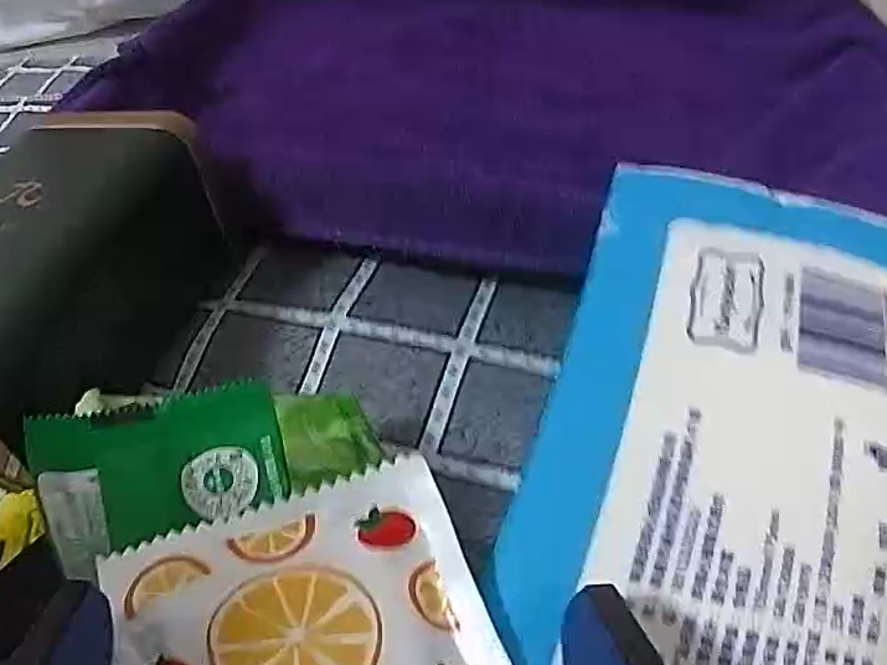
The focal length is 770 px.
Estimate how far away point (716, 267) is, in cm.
15.7
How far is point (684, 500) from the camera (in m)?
0.129
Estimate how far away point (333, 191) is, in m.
0.242
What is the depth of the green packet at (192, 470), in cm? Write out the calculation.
Physical size ≈ 5.2 cm
Endpoints: (41, 503), (283, 451)
Size in the image = sqrt((283 - 41)^2 + (503 - 451)^2) = 248 px
Distance = focal length * physical size / size in the image = 770 * 5.2 / 248 = 16.1 cm
